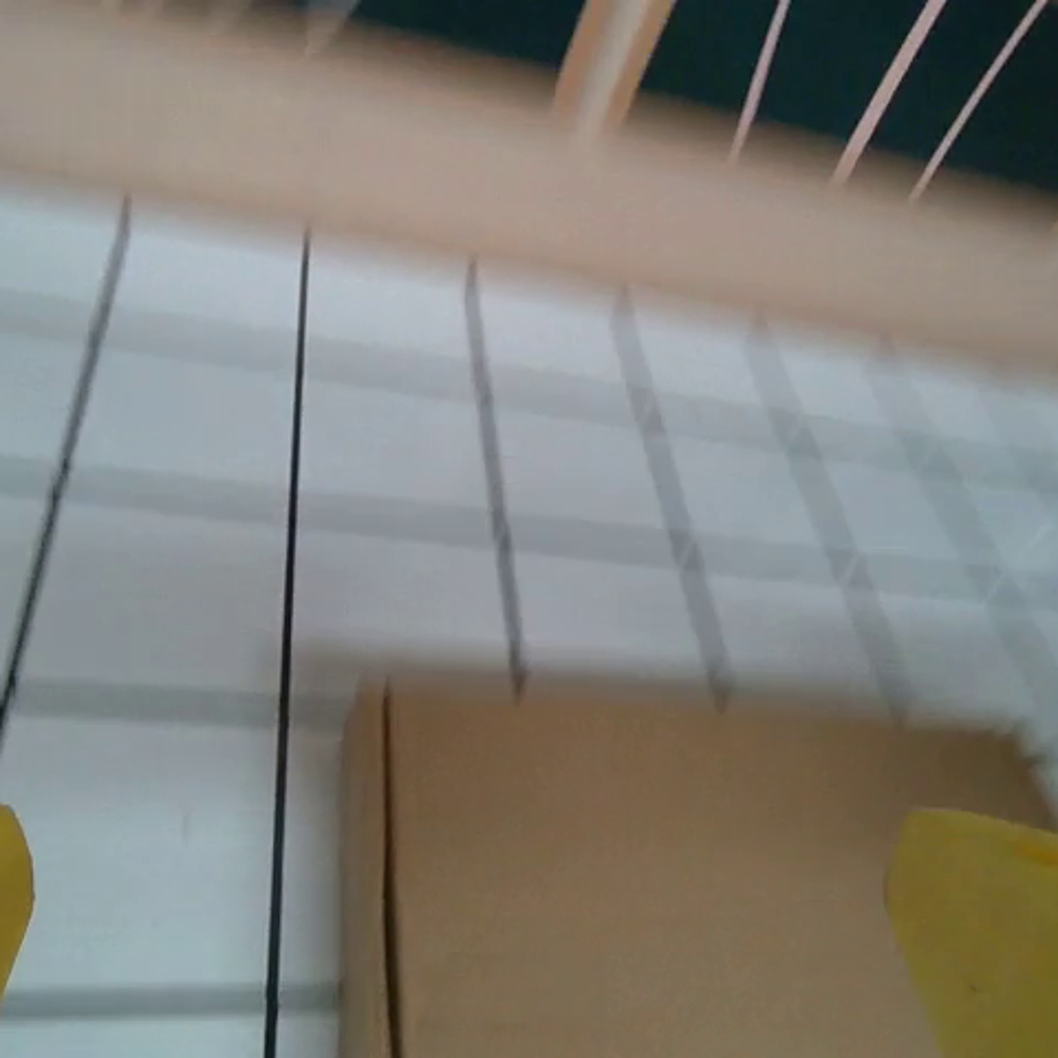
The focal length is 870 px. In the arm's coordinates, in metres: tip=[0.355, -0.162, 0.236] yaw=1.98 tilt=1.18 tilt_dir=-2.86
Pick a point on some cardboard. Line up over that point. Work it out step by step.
Cardboard: pixel (594, 871)
Where the gripper would land: below the picture
Error right in the picture ~ 0.099 m
Error up in the picture ~ 0.064 m
Picture right, in the arm's axes = (cos(yaw), sin(yaw)) = (cos(1.98), sin(1.98)) = (-0.398, 0.917)
Picture up, in the arm's axes = (-sin(yaw), cos(yaw)) = (-0.917, -0.398)
Move = error right * picture right + error up * picture up = 0.099 * (-0.398, 0.917) + 0.064 * (-0.917, -0.398) = (-0.098, 0.065) m
Goal = tip + move = (0.355, -0.162) + (-0.098, 0.065) = (0.257, -0.097) m
Length of the move = sqrt((-0.098)**2 + 0.065**2) = 0.118 m
Lined up before moving (within 0.02 m)? 0.118 >= 0.02, so no
